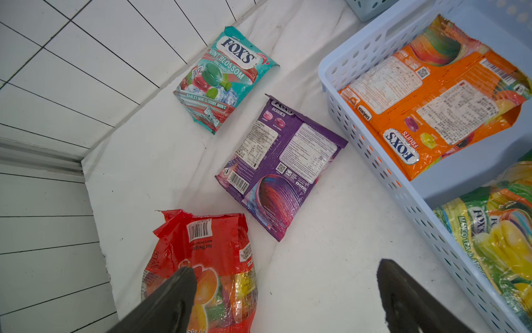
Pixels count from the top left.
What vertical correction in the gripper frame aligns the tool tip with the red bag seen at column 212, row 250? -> 0.100 metres down
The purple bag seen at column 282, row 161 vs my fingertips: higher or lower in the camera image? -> Higher
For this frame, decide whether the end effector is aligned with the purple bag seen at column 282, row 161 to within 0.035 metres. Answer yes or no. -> Yes
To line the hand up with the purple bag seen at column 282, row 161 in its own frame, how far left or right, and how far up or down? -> 0.010 metres right, 0.021 metres down
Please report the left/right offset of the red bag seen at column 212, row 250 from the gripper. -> 0.076 metres left
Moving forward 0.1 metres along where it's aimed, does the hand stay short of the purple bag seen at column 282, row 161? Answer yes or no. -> Yes
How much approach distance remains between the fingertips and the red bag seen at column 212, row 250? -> 0.098 metres
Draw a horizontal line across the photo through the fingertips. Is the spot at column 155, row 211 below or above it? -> Above
